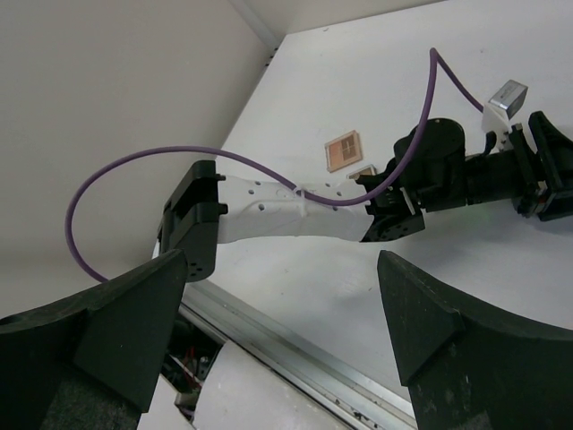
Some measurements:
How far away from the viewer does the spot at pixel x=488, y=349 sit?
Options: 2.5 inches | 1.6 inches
2.5 inches
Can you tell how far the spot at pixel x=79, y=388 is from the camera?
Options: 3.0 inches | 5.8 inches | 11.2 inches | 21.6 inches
3.0 inches
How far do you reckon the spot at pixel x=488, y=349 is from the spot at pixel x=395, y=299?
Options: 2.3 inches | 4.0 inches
2.3 inches
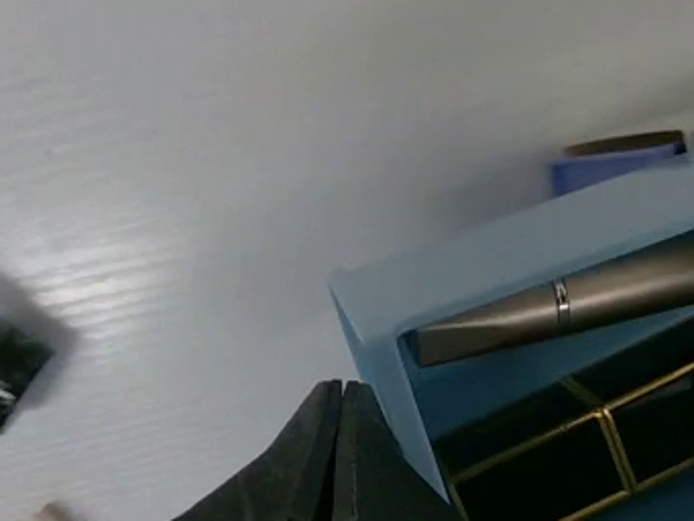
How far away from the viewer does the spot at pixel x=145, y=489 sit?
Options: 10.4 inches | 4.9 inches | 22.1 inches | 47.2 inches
10.4 inches
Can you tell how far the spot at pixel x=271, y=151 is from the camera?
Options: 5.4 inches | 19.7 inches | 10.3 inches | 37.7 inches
10.3 inches
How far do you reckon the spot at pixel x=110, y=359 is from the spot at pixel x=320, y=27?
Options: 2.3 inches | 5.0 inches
5.0 inches
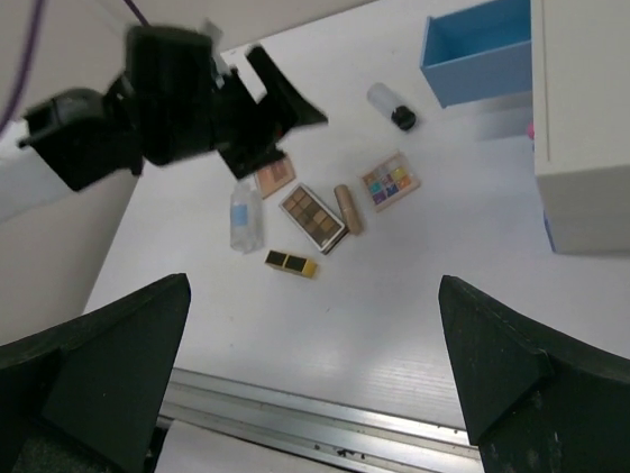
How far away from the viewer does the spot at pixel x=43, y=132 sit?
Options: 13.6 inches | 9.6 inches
13.6 inches
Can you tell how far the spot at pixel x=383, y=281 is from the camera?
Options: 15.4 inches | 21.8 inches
21.8 inches
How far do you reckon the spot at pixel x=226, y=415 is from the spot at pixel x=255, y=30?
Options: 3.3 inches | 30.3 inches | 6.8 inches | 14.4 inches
30.3 inches
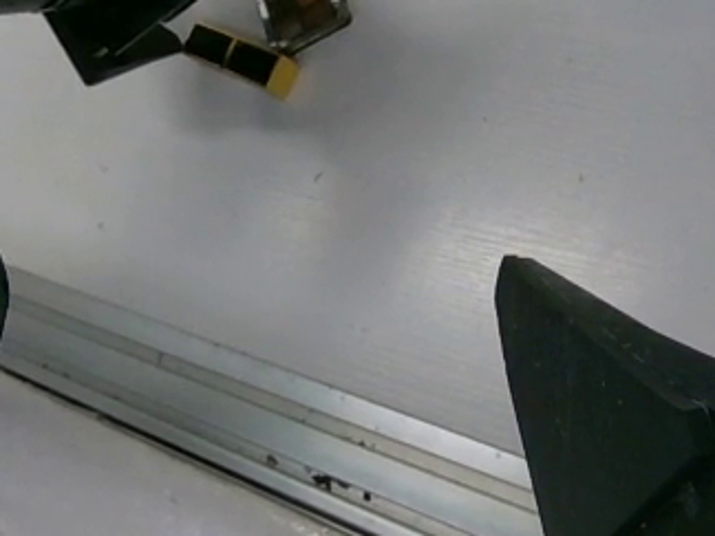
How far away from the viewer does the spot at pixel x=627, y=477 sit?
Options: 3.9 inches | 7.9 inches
3.9 inches
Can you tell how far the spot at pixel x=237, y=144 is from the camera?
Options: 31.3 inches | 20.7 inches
20.7 inches
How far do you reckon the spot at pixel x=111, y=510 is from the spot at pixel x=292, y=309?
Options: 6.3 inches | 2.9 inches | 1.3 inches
6.3 inches
